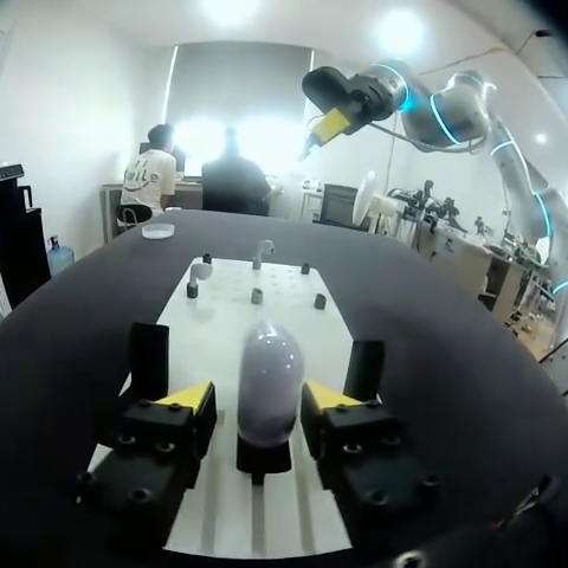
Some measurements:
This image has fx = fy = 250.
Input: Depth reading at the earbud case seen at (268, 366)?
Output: About 8.3 centimeters
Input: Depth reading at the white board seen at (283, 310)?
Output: About 22.2 centimeters
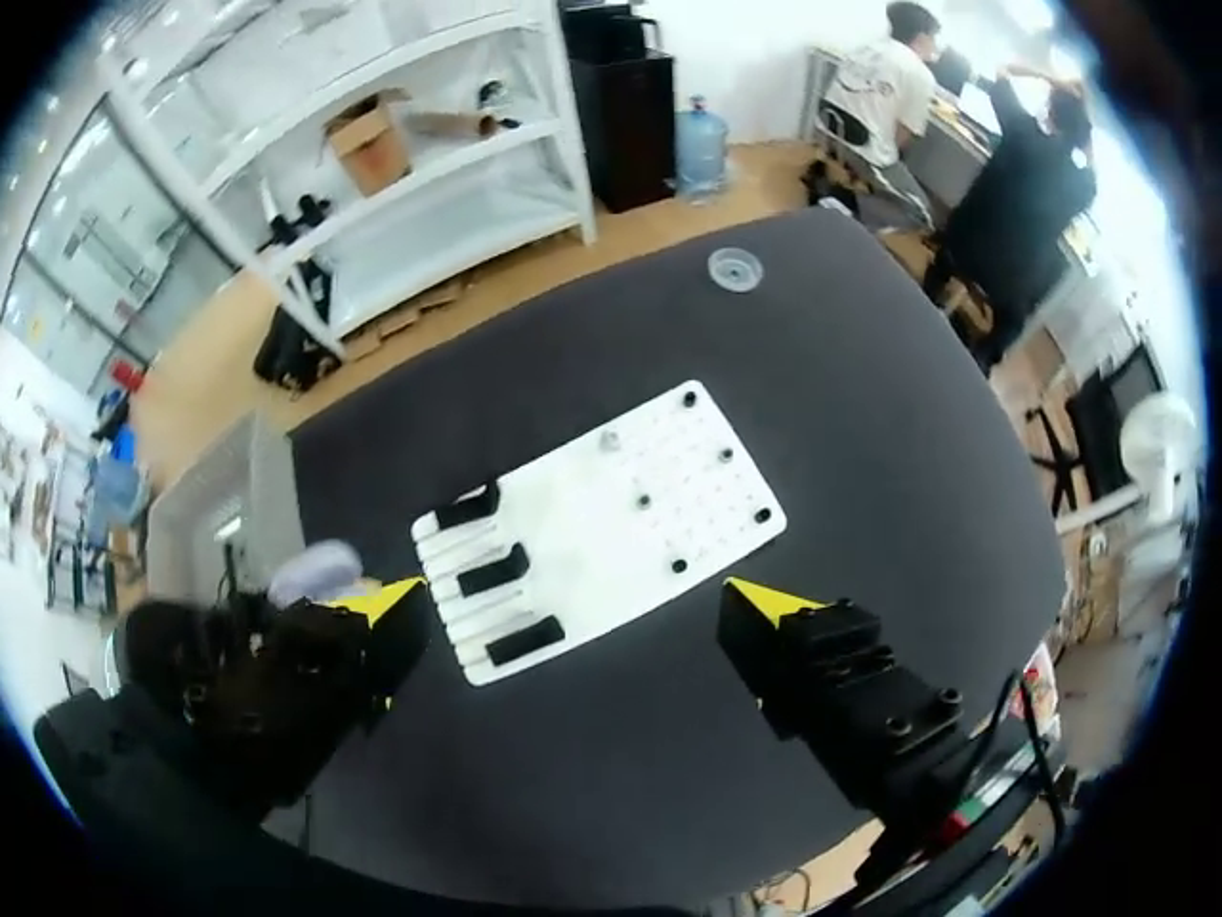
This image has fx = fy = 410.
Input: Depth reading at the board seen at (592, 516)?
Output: About 32.9 centimeters
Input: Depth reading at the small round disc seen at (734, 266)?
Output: About 41.5 centimeters
